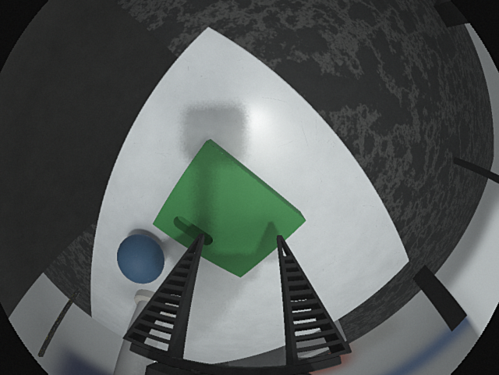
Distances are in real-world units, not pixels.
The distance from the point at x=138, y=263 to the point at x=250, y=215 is 14cm.
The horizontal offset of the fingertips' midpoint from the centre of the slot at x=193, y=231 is 6cm.
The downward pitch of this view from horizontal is 69°.
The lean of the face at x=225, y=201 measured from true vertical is 90°.
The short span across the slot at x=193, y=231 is 2cm.
